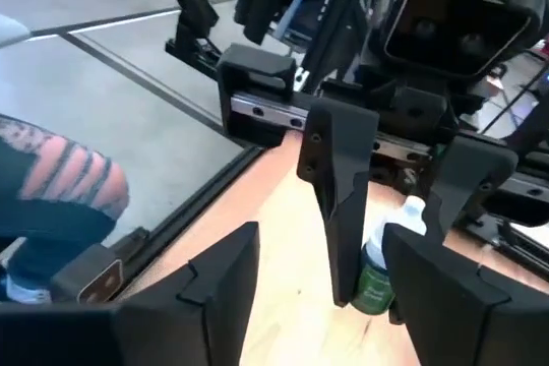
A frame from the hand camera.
how far is the small bottle away from the gripper tips
A rough figure will do.
Right now, the small bottle is 3 centimetres from the gripper tips.

